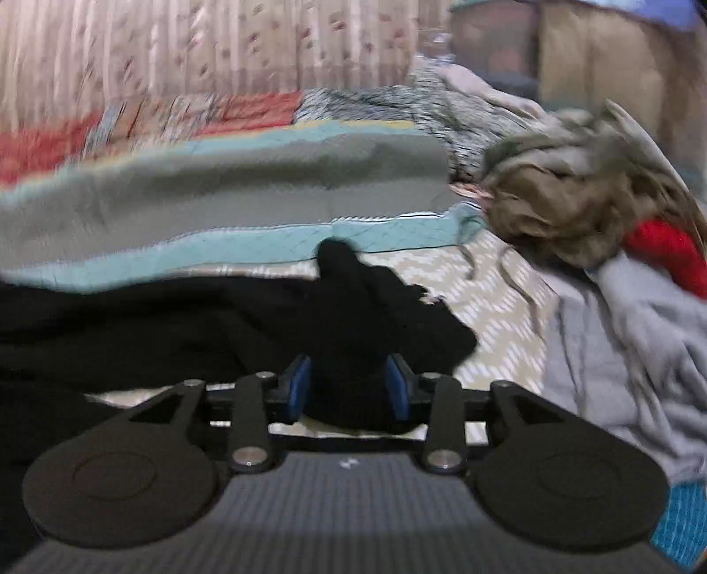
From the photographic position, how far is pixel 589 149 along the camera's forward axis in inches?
9.96

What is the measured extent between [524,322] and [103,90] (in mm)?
1501

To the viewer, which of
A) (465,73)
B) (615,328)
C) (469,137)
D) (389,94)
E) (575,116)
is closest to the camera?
(615,328)

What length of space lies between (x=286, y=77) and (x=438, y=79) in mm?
571

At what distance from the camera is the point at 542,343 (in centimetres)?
21.8

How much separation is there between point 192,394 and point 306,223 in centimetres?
37.3

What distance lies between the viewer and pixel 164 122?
790mm

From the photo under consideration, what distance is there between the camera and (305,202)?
0.49 metres

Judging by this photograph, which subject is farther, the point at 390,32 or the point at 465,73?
the point at 390,32

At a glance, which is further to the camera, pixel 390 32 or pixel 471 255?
pixel 390 32

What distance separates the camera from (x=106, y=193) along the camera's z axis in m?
0.50

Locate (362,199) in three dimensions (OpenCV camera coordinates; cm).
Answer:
(2.4, -13.0, 49.5)

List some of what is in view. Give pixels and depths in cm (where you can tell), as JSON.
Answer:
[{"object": "olive-brown garment", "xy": [565, 207], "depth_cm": 28.1}, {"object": "black-and-white patterned cloth", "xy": [397, 110], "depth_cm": 83.2}, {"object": "cream zigzag-patterned spread", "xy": [486, 309], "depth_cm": 26.3}, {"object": "grey garment", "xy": [640, 344]}, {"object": "pleated floral curtain", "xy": [199, 44], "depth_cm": 89.5}, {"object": "red patchwork quilt", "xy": [132, 128], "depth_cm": 76.4}]

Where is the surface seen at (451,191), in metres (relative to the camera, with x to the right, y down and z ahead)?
(0.172, -0.152, 0.510)

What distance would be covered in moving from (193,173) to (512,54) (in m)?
0.88

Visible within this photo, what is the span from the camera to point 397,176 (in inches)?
22.07

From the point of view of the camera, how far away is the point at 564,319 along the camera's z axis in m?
0.22

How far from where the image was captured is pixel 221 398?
0.08 m
